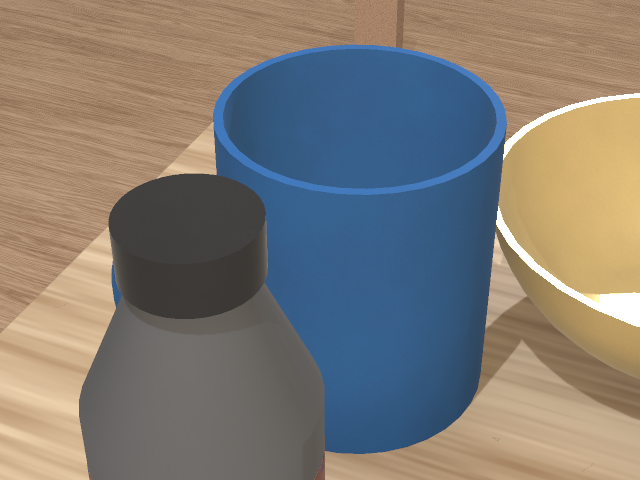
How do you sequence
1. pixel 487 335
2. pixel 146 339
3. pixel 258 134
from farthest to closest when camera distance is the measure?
pixel 487 335 > pixel 258 134 > pixel 146 339

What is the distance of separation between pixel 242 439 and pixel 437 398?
0.514 ft

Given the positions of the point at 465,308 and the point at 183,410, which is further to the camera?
the point at 465,308

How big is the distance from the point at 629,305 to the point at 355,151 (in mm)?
117

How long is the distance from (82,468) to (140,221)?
177mm

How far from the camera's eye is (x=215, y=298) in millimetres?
222

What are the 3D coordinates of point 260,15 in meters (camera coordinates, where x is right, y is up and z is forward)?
(-0.130, 0.490, 2.598)

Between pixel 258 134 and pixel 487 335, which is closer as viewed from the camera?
pixel 258 134

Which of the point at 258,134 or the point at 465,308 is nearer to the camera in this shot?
the point at 465,308

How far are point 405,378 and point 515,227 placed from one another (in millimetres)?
91

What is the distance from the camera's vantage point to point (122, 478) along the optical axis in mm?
239

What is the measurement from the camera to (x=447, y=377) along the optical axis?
14.90 inches

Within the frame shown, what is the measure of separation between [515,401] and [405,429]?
1.78 inches

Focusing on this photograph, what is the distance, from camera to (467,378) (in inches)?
15.38

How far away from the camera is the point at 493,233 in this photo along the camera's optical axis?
1.209 ft

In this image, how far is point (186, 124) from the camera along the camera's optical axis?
7.312 ft

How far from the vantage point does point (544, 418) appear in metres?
0.40

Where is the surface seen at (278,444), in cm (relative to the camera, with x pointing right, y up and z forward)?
(-0.8, -4.1, 23.9)

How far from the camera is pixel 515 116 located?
2.25 meters

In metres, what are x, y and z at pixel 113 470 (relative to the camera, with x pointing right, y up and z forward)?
(-0.042, -0.046, 0.240)

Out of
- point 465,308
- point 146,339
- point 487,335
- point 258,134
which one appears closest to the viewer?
point 146,339

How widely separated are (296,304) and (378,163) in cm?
8.5

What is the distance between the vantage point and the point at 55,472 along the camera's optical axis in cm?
37.8
